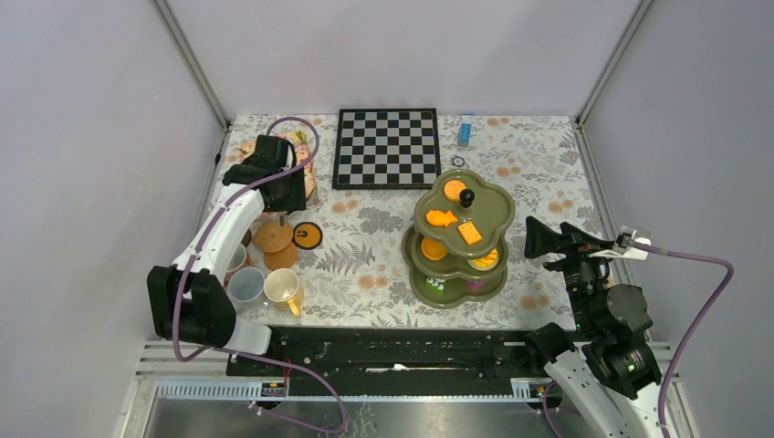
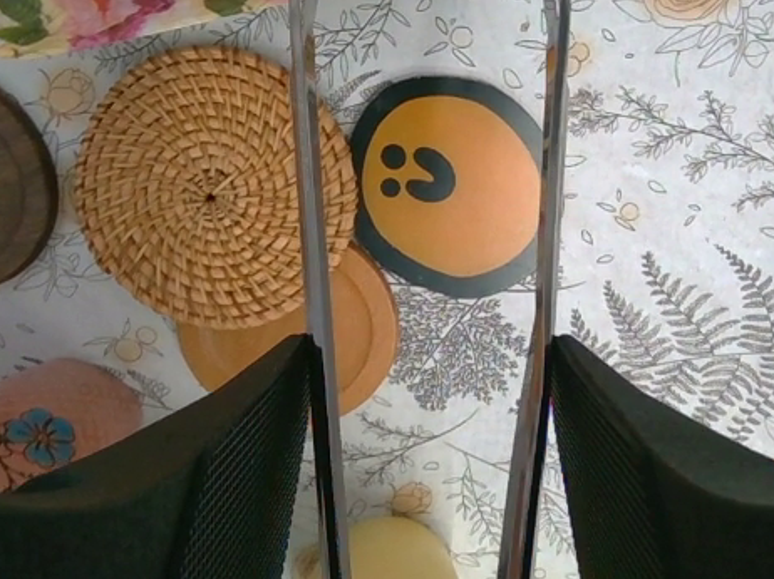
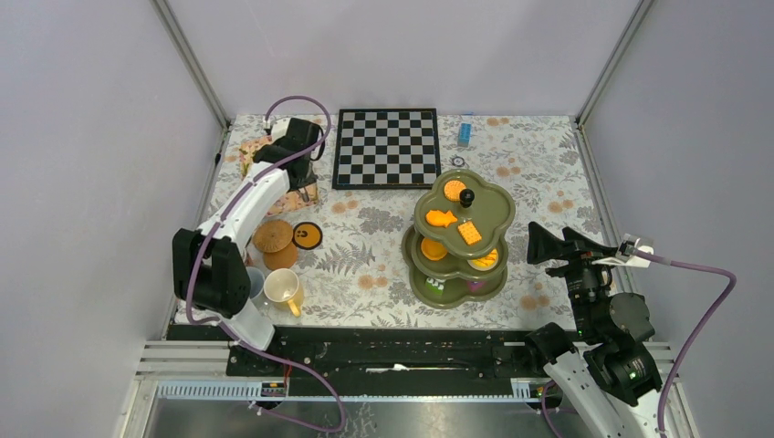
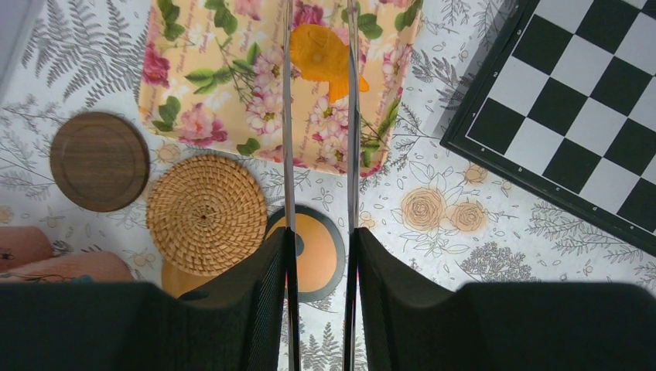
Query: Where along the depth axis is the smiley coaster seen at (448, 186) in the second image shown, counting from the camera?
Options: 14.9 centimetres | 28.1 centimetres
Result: 28.1 centimetres
